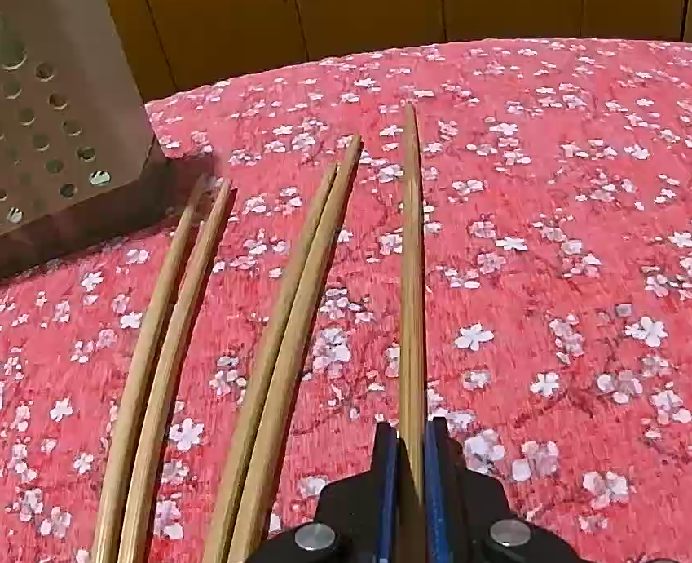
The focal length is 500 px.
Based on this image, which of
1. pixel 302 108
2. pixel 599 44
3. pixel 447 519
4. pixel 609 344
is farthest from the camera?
pixel 599 44

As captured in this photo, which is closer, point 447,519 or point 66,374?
point 447,519

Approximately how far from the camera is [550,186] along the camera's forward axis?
0.193 meters

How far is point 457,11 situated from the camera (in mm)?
1204

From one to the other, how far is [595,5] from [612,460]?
1507 mm

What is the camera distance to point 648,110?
0.229 metres

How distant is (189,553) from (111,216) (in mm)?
163

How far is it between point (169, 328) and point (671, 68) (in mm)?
336

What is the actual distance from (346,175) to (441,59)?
139 millimetres

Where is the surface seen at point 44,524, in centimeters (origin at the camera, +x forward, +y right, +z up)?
(12.8, -10.1, -7.5)

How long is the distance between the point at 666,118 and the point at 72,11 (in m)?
0.287

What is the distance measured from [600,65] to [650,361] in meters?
0.232

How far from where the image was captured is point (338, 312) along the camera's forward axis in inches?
6.52

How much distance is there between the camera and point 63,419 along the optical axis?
156 millimetres

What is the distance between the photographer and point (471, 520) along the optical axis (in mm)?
74

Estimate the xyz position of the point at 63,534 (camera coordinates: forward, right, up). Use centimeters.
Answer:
(12.5, -9.1, -7.6)

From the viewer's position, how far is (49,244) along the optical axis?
0.224 m

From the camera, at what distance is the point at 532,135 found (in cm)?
22.2

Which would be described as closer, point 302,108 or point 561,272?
point 561,272

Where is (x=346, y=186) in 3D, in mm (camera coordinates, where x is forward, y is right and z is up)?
(214, 0, 41)

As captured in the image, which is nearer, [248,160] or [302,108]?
[248,160]

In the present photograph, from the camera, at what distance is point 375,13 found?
120.2 cm

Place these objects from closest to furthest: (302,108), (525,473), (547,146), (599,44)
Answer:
(525,473)
(547,146)
(302,108)
(599,44)
